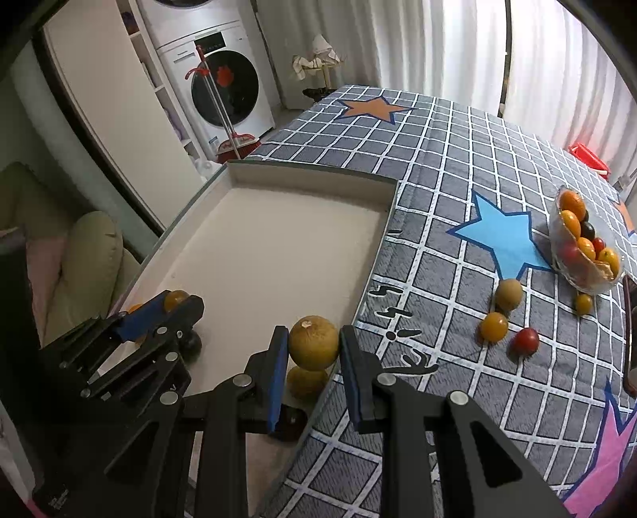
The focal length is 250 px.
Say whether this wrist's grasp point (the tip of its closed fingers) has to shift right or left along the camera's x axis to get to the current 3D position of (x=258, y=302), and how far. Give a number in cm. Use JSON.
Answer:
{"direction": "left", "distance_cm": 4.6}

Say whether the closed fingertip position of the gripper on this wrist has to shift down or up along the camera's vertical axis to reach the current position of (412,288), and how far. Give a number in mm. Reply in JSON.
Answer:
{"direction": "up", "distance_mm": 23}

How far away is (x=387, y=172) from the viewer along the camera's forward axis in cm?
26.2

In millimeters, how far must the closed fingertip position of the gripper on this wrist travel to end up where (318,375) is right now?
31

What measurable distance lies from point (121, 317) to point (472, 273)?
0.908 ft

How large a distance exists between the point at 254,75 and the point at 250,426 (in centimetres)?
165.4

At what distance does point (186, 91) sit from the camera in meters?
0.853

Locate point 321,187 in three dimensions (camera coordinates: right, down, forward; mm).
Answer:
(10, -88, 245)

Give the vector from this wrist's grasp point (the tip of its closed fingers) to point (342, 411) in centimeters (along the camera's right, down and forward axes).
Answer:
(1.9, 5.6, 1.5)

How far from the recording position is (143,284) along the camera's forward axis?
209 mm

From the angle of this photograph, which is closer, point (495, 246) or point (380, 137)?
point (495, 246)

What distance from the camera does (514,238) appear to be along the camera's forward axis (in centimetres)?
18.6

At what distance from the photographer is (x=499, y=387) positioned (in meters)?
0.127

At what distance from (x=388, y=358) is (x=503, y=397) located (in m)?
0.101

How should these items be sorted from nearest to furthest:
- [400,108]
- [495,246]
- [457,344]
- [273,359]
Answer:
[273,359] → [457,344] → [495,246] → [400,108]

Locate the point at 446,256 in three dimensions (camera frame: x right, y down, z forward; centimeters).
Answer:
(11.8, -1.3, 19.2)

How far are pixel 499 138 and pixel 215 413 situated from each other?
49.7 centimetres

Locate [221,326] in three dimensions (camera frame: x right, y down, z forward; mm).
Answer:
(-75, 45, 191)

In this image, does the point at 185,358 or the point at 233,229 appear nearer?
the point at 185,358

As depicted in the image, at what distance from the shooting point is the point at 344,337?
4.29 inches

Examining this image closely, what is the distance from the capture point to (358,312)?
0.526ft

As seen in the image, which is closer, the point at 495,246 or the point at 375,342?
the point at 375,342

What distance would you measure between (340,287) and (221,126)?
4.436 ft

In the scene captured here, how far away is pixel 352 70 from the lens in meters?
1.179

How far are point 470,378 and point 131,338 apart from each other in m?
0.241

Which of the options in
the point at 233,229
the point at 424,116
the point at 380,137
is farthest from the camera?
the point at 424,116

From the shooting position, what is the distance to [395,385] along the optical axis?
0.074m
